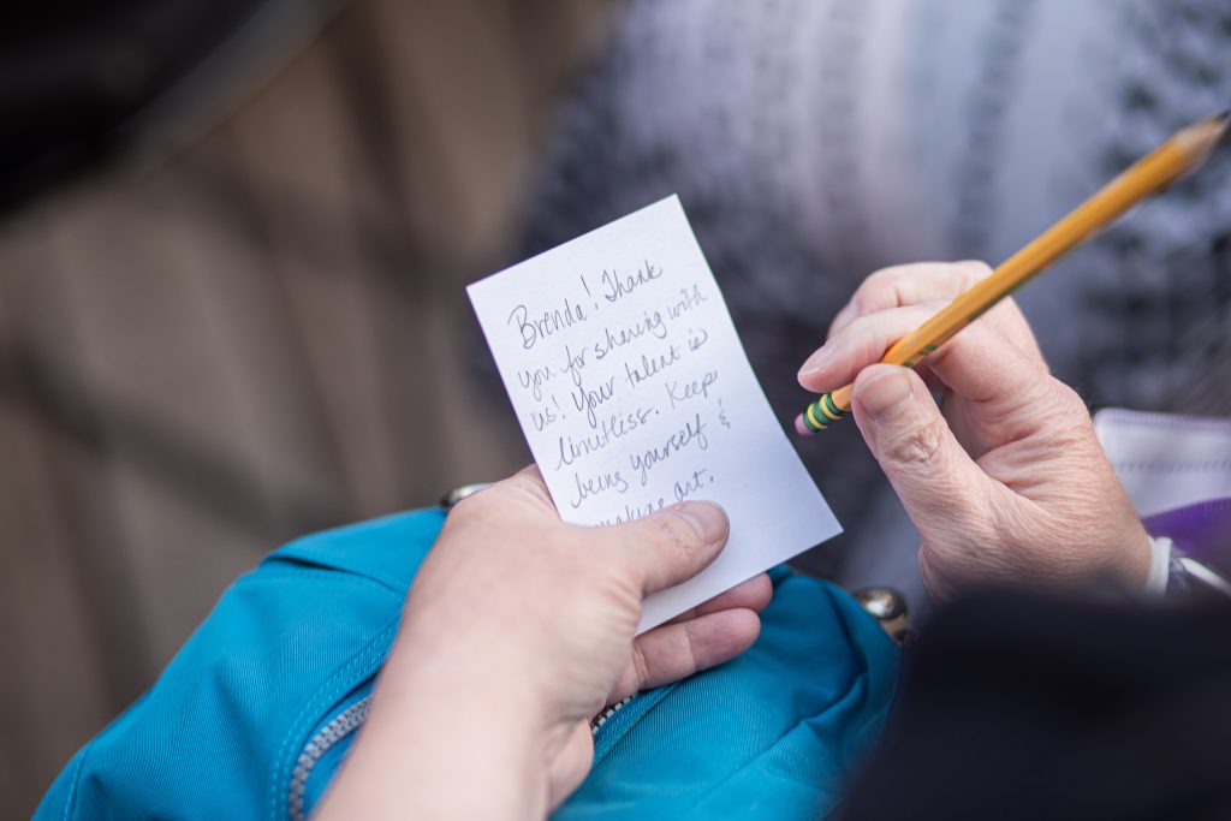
The white note card located at (649, 397) — depth?
A) 44cm
B) 23cm
A
Work out how long the white note card located at (649, 397) is.
A) 10cm
B) 16cm
A
Grasp planning: width of the white note card located at (649, 397)?
A) 11cm
B) 6cm
B
